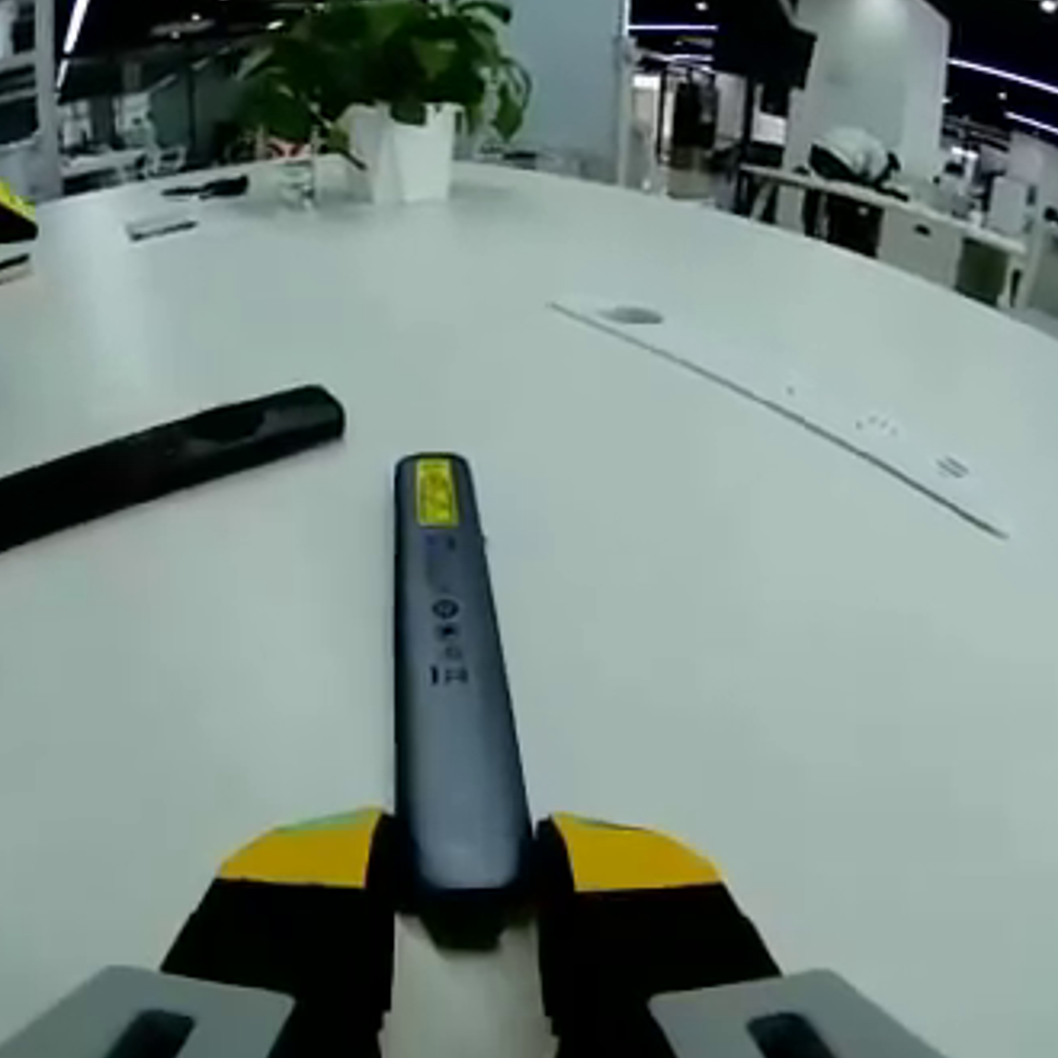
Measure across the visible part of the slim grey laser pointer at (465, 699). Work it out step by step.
Real size: about 2.4 cm
Opposite edges: (397, 701), (512, 699)
Apparent size = sqrt((512 - 397)^2 + (701 - 699)^2) = 115 px
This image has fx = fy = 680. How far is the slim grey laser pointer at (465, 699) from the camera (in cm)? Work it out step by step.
Depth = focal length * real size / apparent size = 680 * 2.4 / 115 = 14.2 cm
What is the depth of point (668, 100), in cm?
466.8
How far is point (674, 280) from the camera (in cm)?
49.1
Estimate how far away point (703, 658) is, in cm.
16.6
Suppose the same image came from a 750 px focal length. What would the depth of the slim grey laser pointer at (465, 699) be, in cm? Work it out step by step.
Depth = focal length * real size / apparent size = 750 * 2.4 / 115 = 15.7 cm
